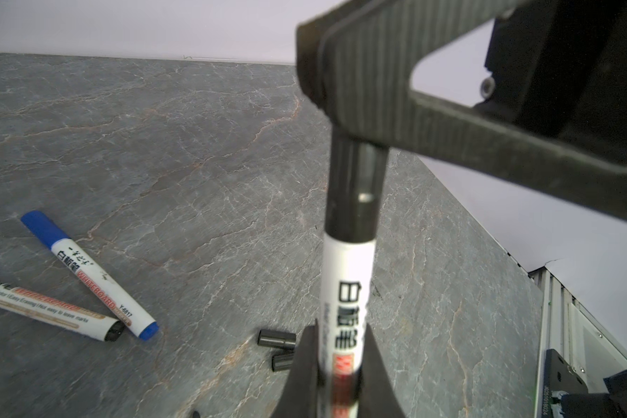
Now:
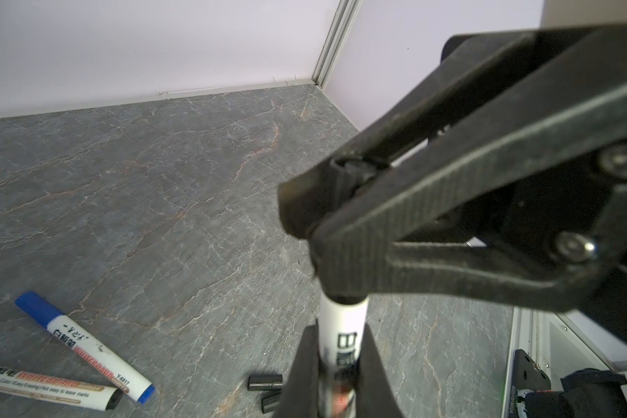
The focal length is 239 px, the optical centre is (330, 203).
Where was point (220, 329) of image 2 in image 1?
[231, 280]
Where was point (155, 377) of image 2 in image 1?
[159, 317]
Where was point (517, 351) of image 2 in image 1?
[548, 351]
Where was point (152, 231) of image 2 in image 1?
[167, 176]
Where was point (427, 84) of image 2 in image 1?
moved
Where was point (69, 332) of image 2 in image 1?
[73, 255]
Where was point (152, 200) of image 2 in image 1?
[170, 148]
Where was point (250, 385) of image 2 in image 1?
[260, 340]
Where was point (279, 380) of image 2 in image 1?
[293, 339]
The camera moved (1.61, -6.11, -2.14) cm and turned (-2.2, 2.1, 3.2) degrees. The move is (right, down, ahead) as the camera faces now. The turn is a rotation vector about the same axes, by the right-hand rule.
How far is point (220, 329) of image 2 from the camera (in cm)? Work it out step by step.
In image 1: (231, 280)
Lens distortion: small, but non-square pixels can throw off triangulation
Depth by eye ≈ 26.4 cm
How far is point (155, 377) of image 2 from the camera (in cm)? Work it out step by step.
In image 1: (159, 317)
Lens distortion: small, but non-square pixels can throw off triangulation
Depth by eye ≈ 22.3 cm
